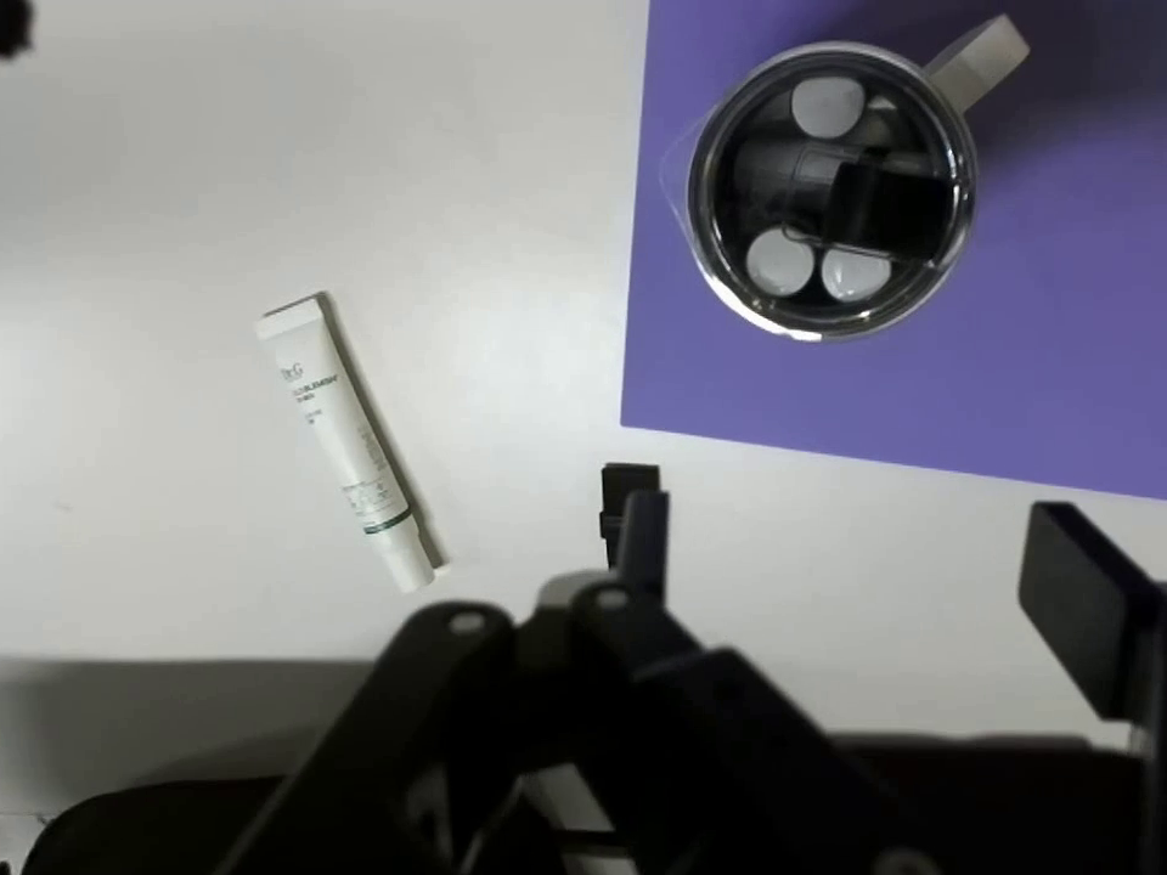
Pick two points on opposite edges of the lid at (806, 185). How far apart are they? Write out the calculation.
Real size ≈ 8.2 cm
Endpoints: (689, 185), (971, 185)
Size in the image = 971 - 689 = 282 px
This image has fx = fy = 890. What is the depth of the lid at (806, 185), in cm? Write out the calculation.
Distance = focal length · real size / size in the image = 890 · 8.2 / 282 = 25.9 cm
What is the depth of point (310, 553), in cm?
45.0
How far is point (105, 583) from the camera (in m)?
0.474
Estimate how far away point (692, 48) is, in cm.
34.2
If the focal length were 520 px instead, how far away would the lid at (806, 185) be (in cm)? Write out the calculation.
Distance = focal length · real size / size in the image = 520 · 8.2 / 282 = 15.1 cm
